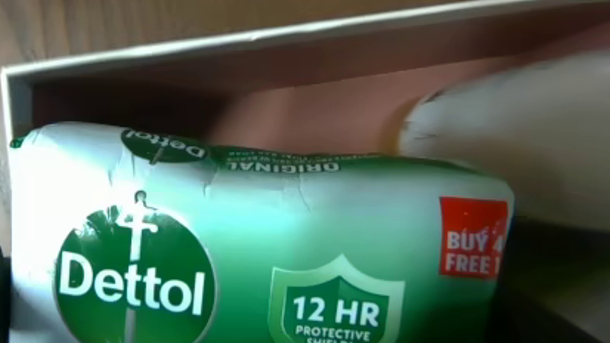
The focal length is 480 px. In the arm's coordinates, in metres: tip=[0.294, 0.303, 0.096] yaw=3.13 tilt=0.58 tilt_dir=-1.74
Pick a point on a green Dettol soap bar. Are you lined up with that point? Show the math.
Green Dettol soap bar: pixel (235, 269)
Spot straight below the gripper: (241, 301)
Error right in the image: about -0.003 m
Error up in the image: about 0.010 m
Image right, in the arm's axes = (cos(yaw), sin(yaw)) = (cos(3.13), sin(3.13)) = (-1.000, 0.012)
Image up, in the arm's axes = (-sin(yaw), cos(yaw)) = (-0.012, -1.000)
Move = error right * image right + error up * image up = -0.003 * (-1.000, 0.012) + 0.010 * (-0.012, -1.000) = (0.003, -0.010) m
Goal = tip + move = (0.294, 0.303) + (0.003, -0.010) = (0.297, 0.293) m
Distance to move = sqrt(0.003^2 + (-0.010)^2) = 0.010 m
Lined up (within 0.02 m)? 0.010 < 0.02, so yes
